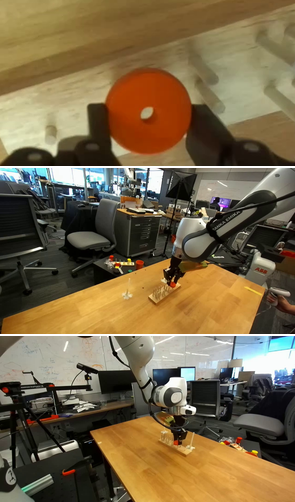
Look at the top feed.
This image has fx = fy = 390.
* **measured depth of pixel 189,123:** 17 centimeters
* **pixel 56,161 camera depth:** 12 centimeters
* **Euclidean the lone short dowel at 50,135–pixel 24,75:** 3 centimeters
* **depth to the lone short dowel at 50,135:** 19 centimeters
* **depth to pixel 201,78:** 20 centimeters
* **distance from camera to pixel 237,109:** 22 centimeters
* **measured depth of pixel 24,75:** 20 centimeters
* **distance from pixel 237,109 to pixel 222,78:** 2 centimeters
